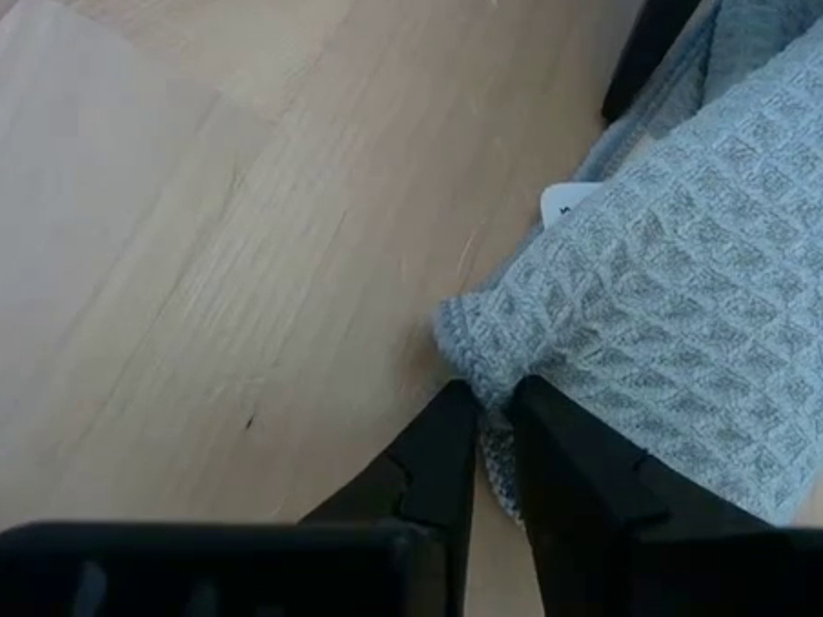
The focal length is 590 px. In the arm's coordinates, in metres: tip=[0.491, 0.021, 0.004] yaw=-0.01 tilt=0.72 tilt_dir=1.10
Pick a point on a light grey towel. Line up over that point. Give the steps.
Light grey towel: pixel (709, 301)
Spot straight below the gripper: (485, 398)
Offset right in the picture ≈ 0.029 m
Offset up in the picture ≈ 0.015 m
Picture right, in the arm's axes = (cos(yaw), sin(yaw)) = (cos(-0.01), sin(-0.01)) = (1.000, -0.010)
Picture up, in the arm's axes = (-sin(yaw), cos(yaw)) = (0.010, 1.000)
Move = offset right × picture right + offset up × picture up = 0.029 × (1.000, -0.010) + 0.015 × (0.010, 1.000) = (0.029, 0.015) m
Target = tip + move = (0.491, 0.021) + (0.029, 0.015) = (0.520, 0.036) m
Length of the move = √(0.029² + 0.015²) = 0.033 m
Lined up before moving (within 0.02 m)? 0.033 ≥ 0.02, so no
